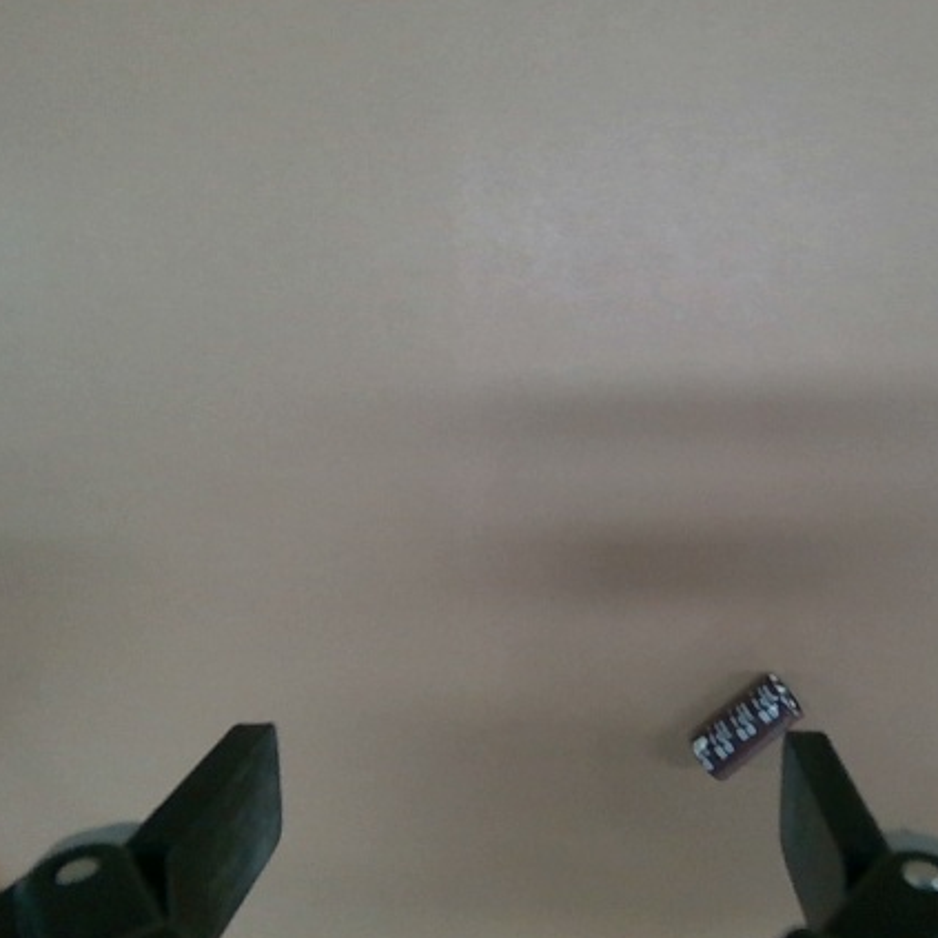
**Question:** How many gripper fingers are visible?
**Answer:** Two

**Question:** How wide does the hand have to open to take the thing at (743, 728)? Give it in inches.
**Answer:** 1.2 inches

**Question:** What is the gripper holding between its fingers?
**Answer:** Nothing

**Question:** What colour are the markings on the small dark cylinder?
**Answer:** White or pale

